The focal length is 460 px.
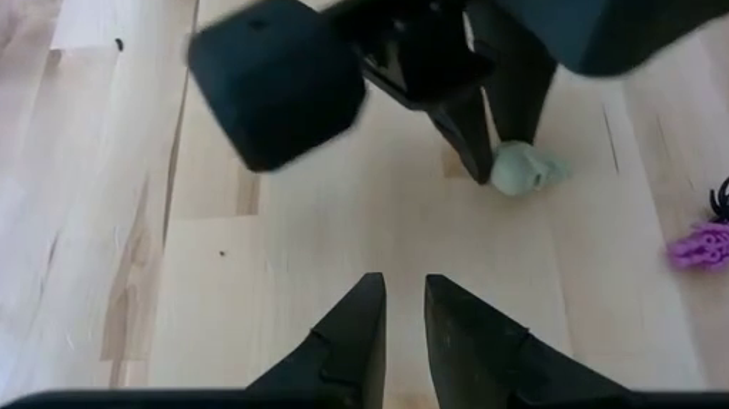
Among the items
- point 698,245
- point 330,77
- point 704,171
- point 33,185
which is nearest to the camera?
point 330,77

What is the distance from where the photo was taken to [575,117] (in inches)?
8.67

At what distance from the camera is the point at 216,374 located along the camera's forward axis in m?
0.189

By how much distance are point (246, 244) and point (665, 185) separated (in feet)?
0.621

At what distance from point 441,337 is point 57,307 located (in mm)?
195

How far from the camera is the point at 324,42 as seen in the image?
0.119 m

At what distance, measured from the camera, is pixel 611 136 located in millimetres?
215

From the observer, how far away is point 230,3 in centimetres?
26.7

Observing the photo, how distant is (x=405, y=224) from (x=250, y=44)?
109 mm

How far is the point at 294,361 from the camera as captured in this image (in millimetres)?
65

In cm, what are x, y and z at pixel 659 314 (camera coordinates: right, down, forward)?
(11.8, 4.4, 18.3)

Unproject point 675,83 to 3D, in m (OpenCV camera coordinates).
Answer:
(0.150, -0.059, 0.223)

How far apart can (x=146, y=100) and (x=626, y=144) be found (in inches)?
9.51

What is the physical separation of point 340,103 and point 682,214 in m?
0.165

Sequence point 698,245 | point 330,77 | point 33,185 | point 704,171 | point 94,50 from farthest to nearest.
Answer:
point 94,50 > point 33,185 > point 704,171 > point 698,245 > point 330,77

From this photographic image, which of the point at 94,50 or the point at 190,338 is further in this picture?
the point at 94,50

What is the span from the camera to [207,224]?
0.215 metres

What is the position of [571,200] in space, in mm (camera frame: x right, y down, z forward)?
(92, -2, 205)

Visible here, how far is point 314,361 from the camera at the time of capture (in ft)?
0.211

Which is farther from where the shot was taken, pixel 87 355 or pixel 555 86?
pixel 555 86

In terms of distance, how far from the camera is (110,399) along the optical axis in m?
0.035

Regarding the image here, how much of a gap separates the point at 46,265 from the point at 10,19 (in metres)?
0.168
